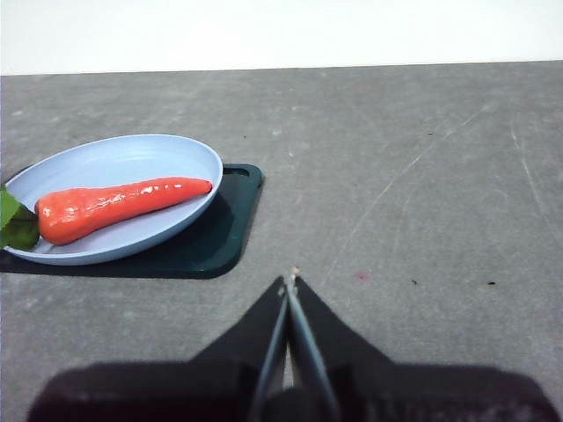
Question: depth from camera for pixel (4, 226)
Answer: The camera sees pixel (4, 226) at a depth of 26.8 centimetres.

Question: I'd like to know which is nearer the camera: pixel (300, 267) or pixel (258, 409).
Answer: Looking at pixel (300, 267) and pixel (258, 409), what sits nearer the lens is pixel (258, 409).

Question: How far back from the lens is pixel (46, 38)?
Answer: Measured from the camera, pixel (46, 38) is 74.5 centimetres away.

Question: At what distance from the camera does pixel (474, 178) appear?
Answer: The distance from the camera to pixel (474, 178) is 39.5 centimetres.

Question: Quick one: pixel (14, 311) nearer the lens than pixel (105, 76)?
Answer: yes

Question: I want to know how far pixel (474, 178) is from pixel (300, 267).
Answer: The estimated distance from pixel (300, 267) to pixel (474, 178) is 21.1 centimetres.

